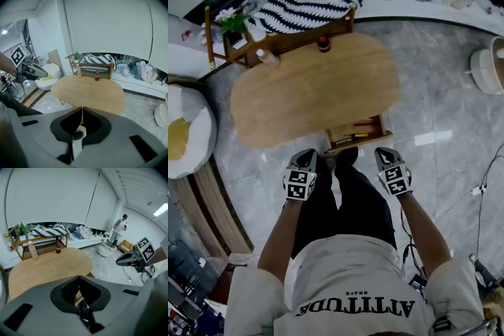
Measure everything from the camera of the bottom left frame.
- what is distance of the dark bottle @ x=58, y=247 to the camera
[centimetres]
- 54.1 centimetres
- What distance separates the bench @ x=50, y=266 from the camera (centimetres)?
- 42.1 centimetres
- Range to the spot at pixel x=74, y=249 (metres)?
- 0.768 metres
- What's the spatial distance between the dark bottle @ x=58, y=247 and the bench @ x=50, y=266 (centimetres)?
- 23.9 centimetres
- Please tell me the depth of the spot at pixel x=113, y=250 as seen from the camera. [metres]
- 2.379 metres
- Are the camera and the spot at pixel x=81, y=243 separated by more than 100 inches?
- no
